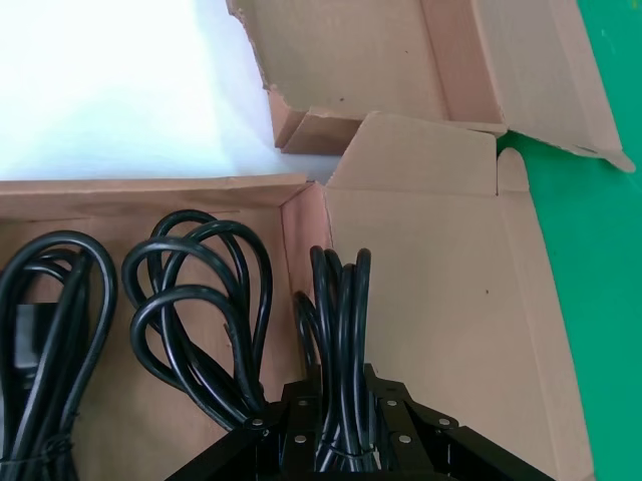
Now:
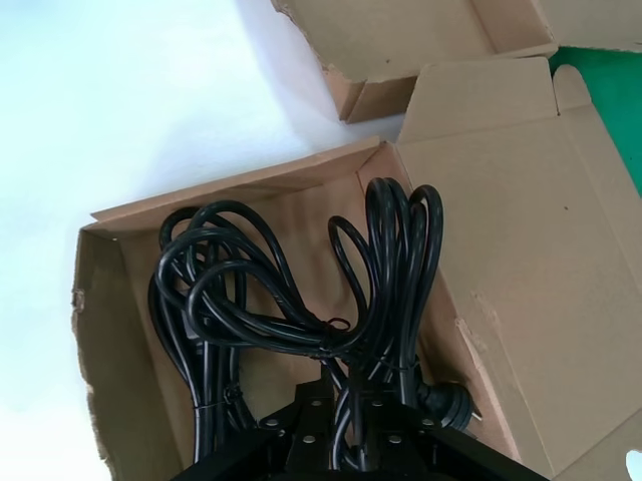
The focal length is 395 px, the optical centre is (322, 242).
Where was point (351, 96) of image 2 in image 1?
[289, 124]
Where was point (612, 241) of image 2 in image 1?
[525, 332]
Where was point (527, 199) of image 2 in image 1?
[450, 274]
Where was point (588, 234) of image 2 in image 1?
[503, 322]
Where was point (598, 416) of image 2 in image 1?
out of view
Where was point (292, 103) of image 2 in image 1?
[227, 116]
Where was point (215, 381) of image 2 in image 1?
[35, 428]
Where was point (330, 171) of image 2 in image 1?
[247, 200]
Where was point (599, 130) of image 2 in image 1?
[531, 219]
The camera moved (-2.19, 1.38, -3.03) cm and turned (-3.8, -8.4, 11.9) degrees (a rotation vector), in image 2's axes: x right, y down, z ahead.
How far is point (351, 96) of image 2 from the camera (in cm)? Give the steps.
Same point in image 1: (289, 124)
Lens distortion: small
With the camera's turn undone = (289, 124) rotated by (3.8, 8.4, -11.9) degrees = (320, 99)
Disparity in x = 320 - 351 = -31 px
Pixels from centre = 320 - 322 = -2 px
Depth = (focal length * move right - pixels from centre * move ahead) / disparity = (395 * (-2.19) - (-2) * (-3.03)) / (-31) = (-865.05 - 6.06) / (-31) = -871.11 / (-31) = 28.1 cm
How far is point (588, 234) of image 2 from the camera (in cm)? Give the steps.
Same point in image 1: (503, 322)
Lens distortion: small
With the camera's turn undone = (503, 322) rotated by (3.8, 8.4, -11.9) degrees = (588, 253)
Disparity in y = 253 - 234 = 19 px
Pixels from centre = 253 - 242 = 11 px
Depth = (focal length * move down - pixels from centre * move ahead) / disparity = (395 * 1.38 - 11 * (-3.03)) / 19 = (545.1 - (-33.33)) / 19 = 578.43 / 19 = 30.4 cm
